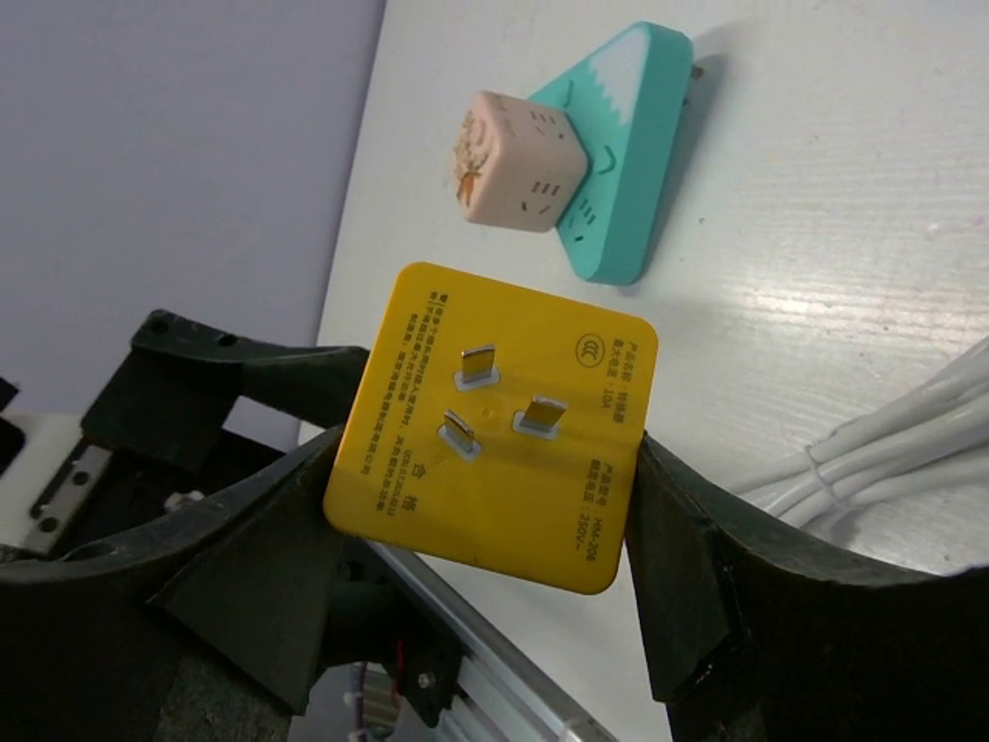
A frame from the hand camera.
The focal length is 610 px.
**Question:** Check whether the width of the white plug is under 40 millimeters. Answer yes or no.
**Answer:** no

